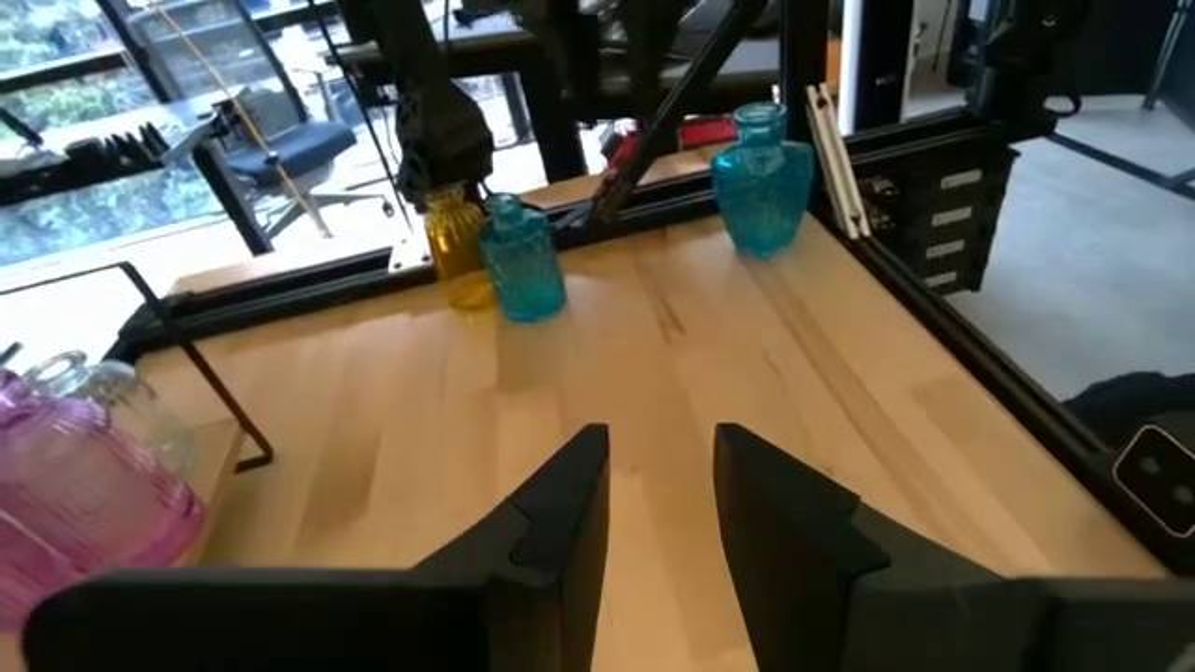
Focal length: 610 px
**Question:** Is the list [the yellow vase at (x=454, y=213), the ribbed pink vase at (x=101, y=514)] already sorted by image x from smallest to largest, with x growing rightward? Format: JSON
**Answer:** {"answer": "no"}

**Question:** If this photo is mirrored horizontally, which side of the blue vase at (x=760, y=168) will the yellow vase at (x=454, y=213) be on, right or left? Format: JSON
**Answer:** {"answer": "right"}

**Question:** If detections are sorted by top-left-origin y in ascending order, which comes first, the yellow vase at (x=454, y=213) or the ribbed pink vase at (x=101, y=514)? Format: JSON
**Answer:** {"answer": "the yellow vase"}

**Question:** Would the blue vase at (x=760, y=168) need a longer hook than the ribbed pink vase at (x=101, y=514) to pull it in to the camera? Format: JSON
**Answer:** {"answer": "yes"}

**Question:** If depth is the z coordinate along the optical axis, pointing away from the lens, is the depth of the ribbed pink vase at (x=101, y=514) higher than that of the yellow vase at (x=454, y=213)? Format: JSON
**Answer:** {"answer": "no"}

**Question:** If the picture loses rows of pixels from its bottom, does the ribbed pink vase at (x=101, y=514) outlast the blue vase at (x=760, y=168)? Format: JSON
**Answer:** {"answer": "no"}

